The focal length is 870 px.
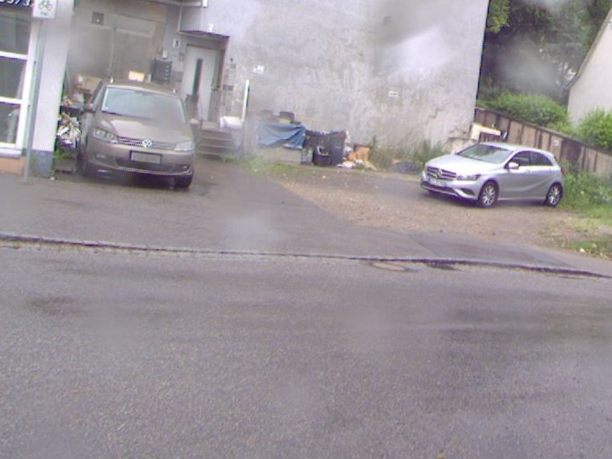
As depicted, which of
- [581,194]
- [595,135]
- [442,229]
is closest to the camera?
[442,229]

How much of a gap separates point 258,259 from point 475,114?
18857mm

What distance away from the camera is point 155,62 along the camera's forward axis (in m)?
25.8

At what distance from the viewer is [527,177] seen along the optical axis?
2050 centimetres

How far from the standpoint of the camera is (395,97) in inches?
1070

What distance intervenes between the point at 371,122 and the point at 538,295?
54.4 ft

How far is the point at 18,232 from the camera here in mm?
9670

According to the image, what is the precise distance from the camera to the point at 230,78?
25.5 meters

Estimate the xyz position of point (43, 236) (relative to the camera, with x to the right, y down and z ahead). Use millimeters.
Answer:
(-2619, 42, 9672)

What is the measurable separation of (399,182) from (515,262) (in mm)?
9305

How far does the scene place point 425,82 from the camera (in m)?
27.4

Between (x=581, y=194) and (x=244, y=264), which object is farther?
(x=581, y=194)

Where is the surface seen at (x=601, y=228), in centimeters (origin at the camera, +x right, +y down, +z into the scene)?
(647, 3, 1837)

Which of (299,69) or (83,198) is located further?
(299,69)

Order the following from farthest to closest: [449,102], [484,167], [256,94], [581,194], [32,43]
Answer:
[449,102], [256,94], [581,194], [484,167], [32,43]

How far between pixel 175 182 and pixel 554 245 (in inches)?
290

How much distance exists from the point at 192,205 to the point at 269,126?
925 centimetres

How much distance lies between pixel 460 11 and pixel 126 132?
15.3 meters

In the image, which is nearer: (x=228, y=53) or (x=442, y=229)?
(x=442, y=229)

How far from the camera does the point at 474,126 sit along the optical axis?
103 ft

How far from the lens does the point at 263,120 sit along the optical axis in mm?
23438

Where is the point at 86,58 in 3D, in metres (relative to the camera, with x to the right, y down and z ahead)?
(-5.90, -4.59, 25.26)

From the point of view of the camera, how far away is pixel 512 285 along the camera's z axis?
11575 mm
